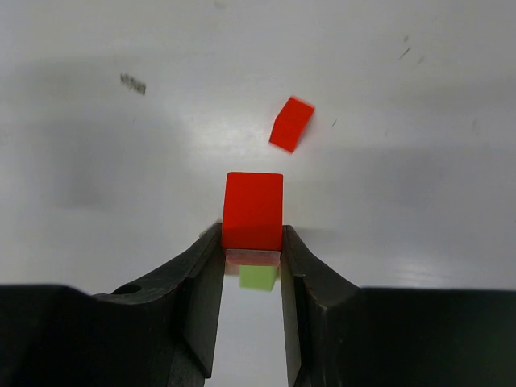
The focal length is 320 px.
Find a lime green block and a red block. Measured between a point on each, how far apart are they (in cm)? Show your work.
Lime green block: at (255, 277), depth ≈ 23.6 cm
Red block: at (253, 201), depth ≈ 13.3 cm
Difference in the image plane ≈ 6.0 cm
Depth difference = 23.6 − 13.3 = 10.3 cm
Straight-line distance = √(difference in the image plane² + depth difference²) = √(6.0² + 10.3²) = 11.9 cm
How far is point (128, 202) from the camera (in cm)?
34.7
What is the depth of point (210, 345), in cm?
10.3
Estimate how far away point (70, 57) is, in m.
0.328
